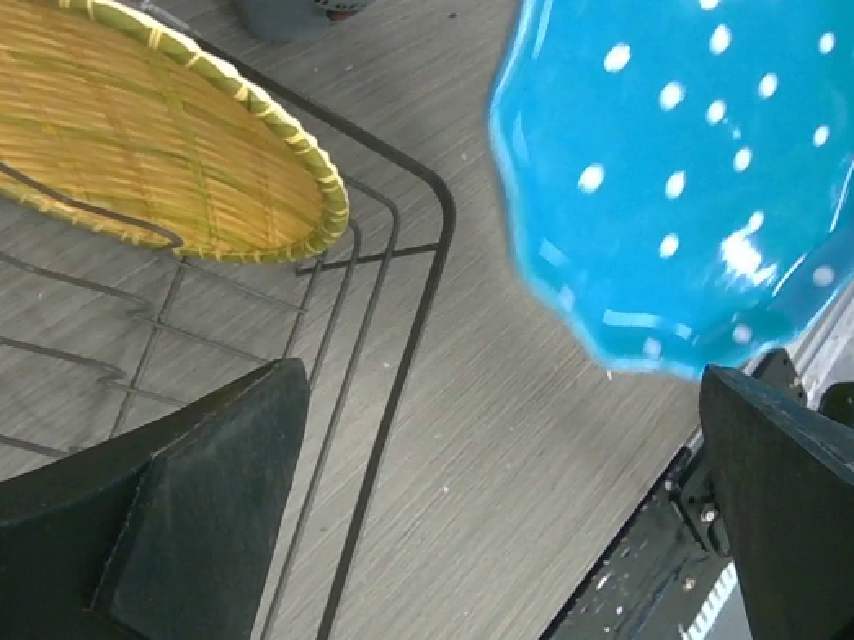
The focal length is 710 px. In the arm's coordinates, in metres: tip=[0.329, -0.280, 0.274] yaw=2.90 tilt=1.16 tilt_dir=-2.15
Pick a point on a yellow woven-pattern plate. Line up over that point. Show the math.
Yellow woven-pattern plate: at (66, 102)
Spot straight below the gripper: (192, 390)
Error right in the picture: about -0.072 m
Error up in the picture: about 0.098 m
Picture right, in the arm's axes = (cos(yaw), sin(yaw)) = (cos(2.90), sin(2.90)) = (-0.971, 0.239)
Picture up, in the arm's axes = (-sin(yaw), cos(yaw)) = (-0.239, -0.971)
Move = error right * picture right + error up * picture up = -0.072 * (-0.971, 0.239) + 0.098 * (-0.239, -0.971) = (0.046, -0.112) m
Goal = tip + move = (0.329, -0.280) + (0.046, -0.112) = (0.375, -0.392) m
Length of the move = sqrt(0.046^2 + (-0.112)^2) = 0.121 m
Lined up already (within 0.02 m)? 0.121 >= 0.02, so no
